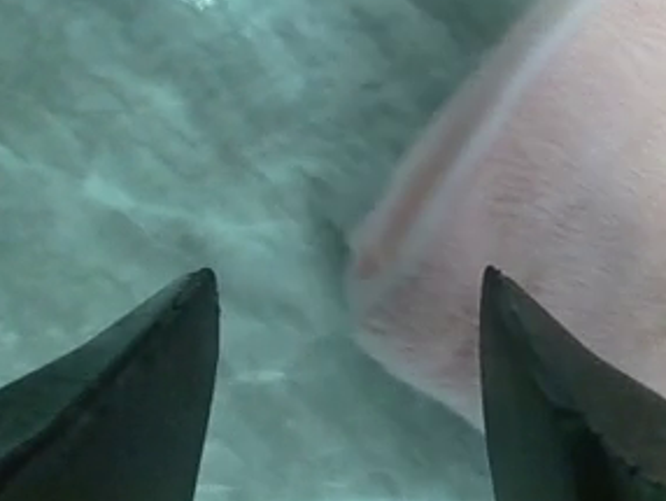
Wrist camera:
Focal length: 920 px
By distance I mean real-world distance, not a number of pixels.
How long would a straight line from the spot at 224,185 to the spot at 213,292 be? No need to be exact. Don't use digits. Four centimetres
The spot at 213,292 — depth? No need to be exact. Don't use digits. Fifteen centimetres
How big is the depth gap between the spot at 220,467 and the spot at 485,329? No need to be exact. Don't use digits. Eight centimetres
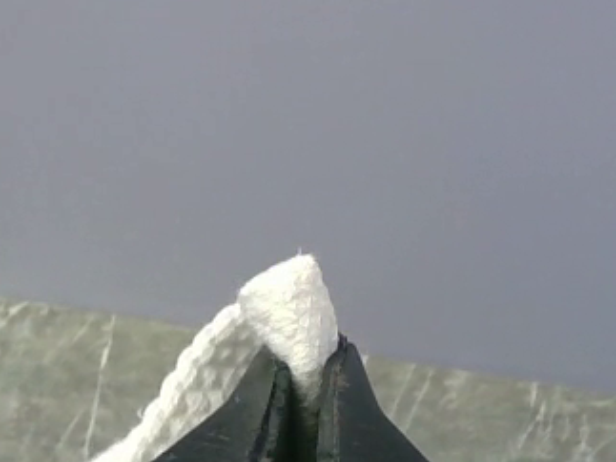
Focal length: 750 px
How long would a straight line from the spot at 378,50 to the spot at 16,438 be? No need to be exact. Don't use digits. Forty-three centimetres
The spot at 285,384 — depth? No need to be exact. Don't use digits. Twelve centimetres
How big is the depth gap between the spot at 16,438 and the spot at 483,90? No need to be exact. Don't use digits. Fourteen centimetres
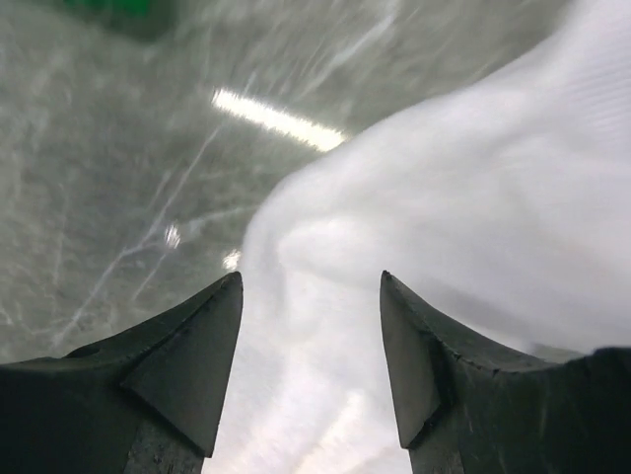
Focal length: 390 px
How long would a straight line from the spot at 243,126 to the spot at 140,233 be? No need to be exact. Don't use digits. Twelve centimetres
The spot at 505,169 — depth? No need to be exact. Don't use digits. Twenty-one centimetres
How big is the depth gap between the spot at 140,233 and the spot at 464,311? No need to be exact. Don't use digits. Four centimetres
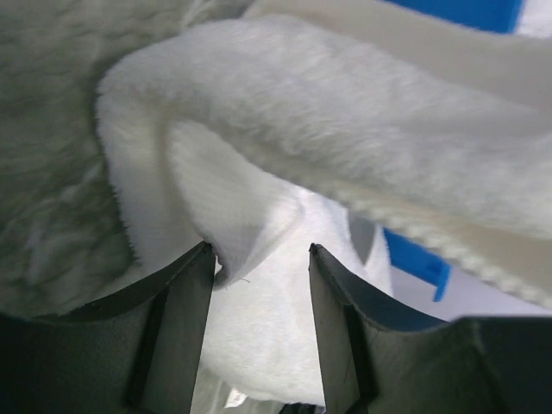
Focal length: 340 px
How long would a straight line from the spot at 341,238 to the spot at 127,267 be? No need to be exact. Don't use digits. Sixteen centimetres
The spot at 127,267 — depth? No need to be exact. Don't use digits. Fifteen centimetres
How big is the depth gap between the spot at 124,140 and the spot at 154,391? No need to be exact. Don't use digits. Four centimetres
